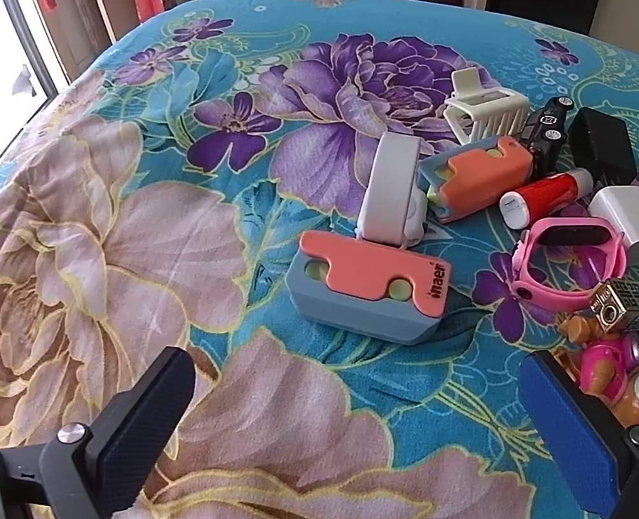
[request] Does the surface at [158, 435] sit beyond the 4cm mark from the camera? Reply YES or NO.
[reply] YES
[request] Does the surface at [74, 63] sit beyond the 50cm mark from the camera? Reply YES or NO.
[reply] YES
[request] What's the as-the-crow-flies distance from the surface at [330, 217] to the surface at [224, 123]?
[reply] roughly 10.9cm
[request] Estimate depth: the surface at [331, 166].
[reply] roughly 22.8cm
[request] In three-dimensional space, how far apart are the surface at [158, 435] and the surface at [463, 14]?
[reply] roughly 43.4cm
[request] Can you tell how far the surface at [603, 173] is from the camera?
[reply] roughly 19.7cm
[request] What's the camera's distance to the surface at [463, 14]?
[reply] roughly 33.2cm
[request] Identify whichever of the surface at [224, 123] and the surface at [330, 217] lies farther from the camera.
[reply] the surface at [224, 123]
